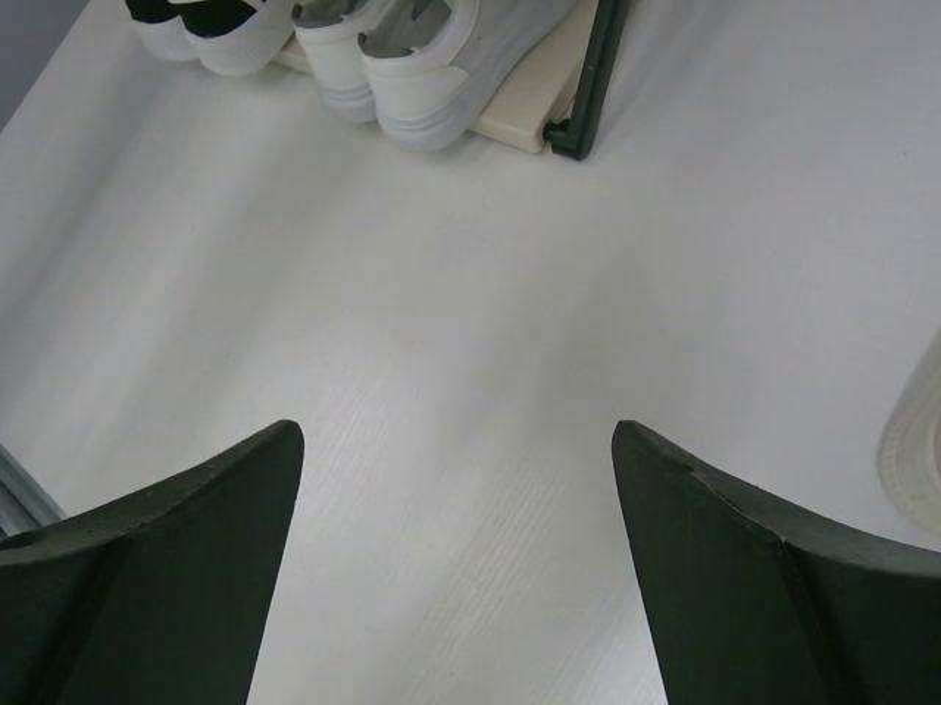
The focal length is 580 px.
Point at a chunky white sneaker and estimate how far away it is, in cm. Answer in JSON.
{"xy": [237, 35], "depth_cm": 46.9}
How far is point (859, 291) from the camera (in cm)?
34.5
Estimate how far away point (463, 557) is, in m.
0.377
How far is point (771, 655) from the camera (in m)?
0.074
